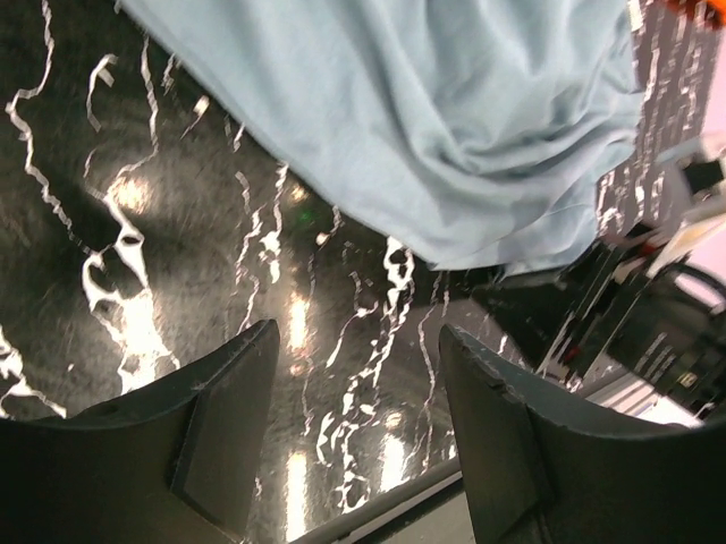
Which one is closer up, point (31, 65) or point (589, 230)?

point (31, 65)

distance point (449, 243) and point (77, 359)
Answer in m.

approx. 0.223 m

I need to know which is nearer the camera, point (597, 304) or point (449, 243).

point (597, 304)

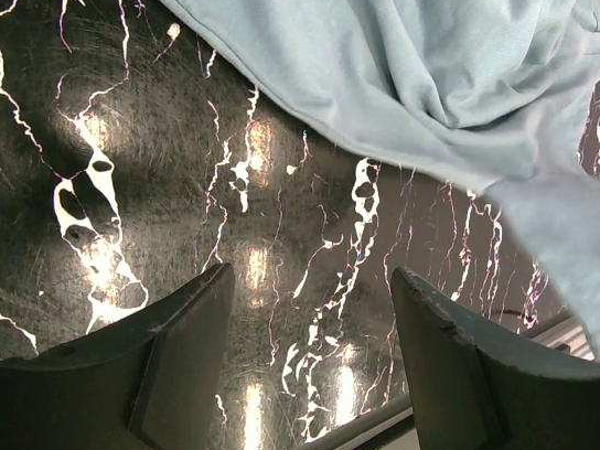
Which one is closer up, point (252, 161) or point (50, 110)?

point (50, 110)

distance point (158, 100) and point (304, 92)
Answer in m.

approx. 0.073 m

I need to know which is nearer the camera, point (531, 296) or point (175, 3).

point (175, 3)

